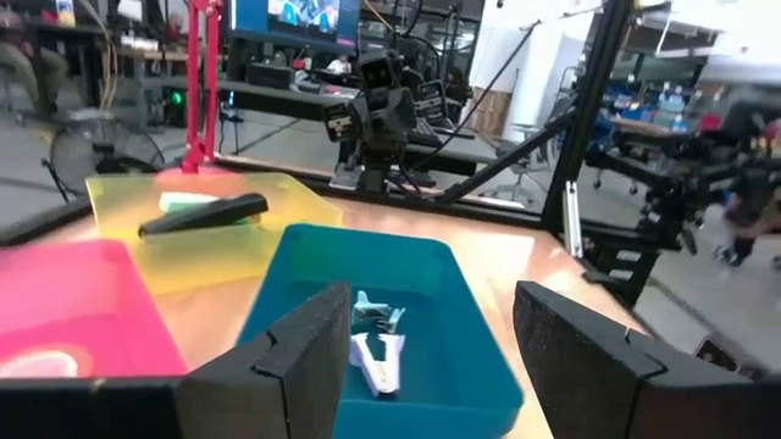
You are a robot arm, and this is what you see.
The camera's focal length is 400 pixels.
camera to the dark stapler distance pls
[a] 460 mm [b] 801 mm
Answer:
[a]
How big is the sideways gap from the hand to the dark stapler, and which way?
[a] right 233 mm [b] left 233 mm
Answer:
[b]
